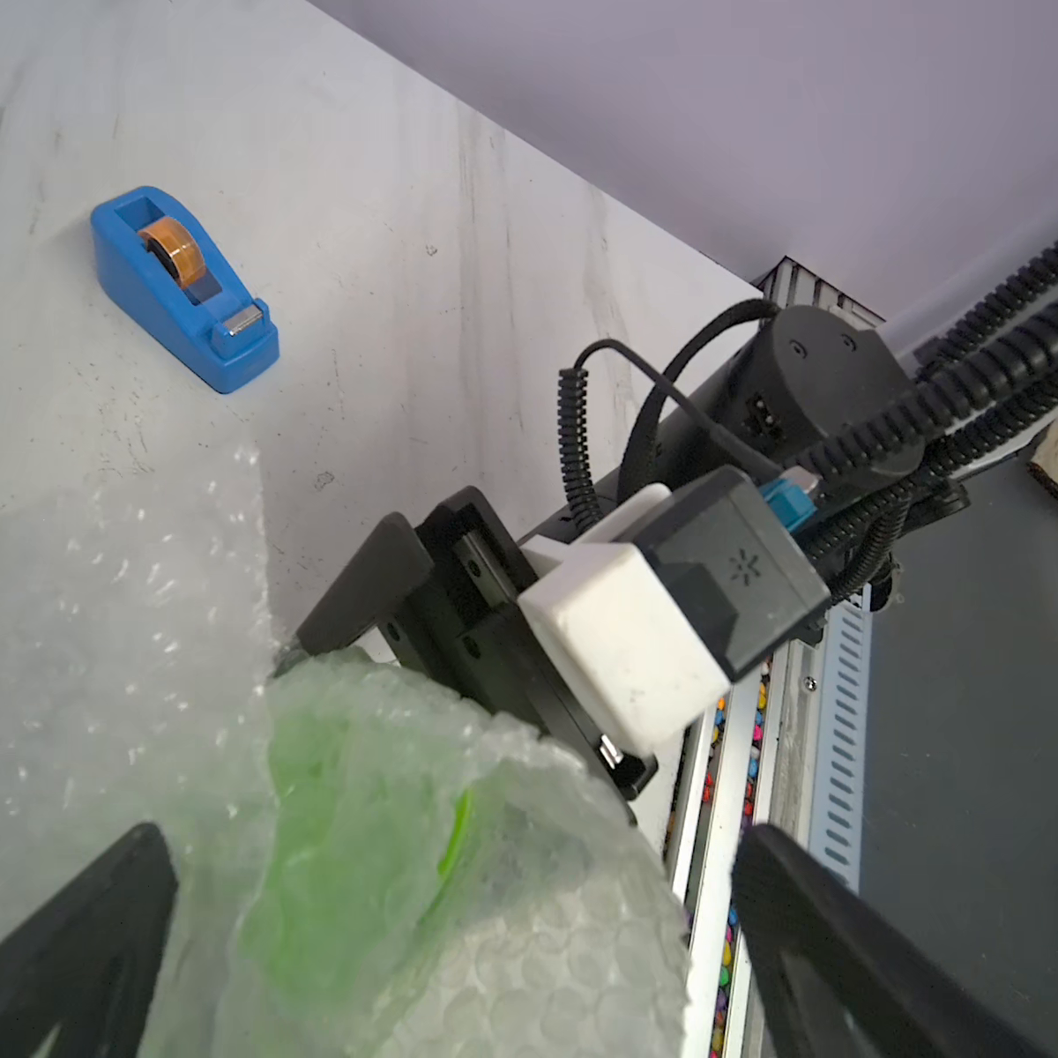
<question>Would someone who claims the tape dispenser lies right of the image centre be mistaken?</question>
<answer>yes</answer>
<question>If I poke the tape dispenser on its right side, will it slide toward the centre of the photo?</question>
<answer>no</answer>
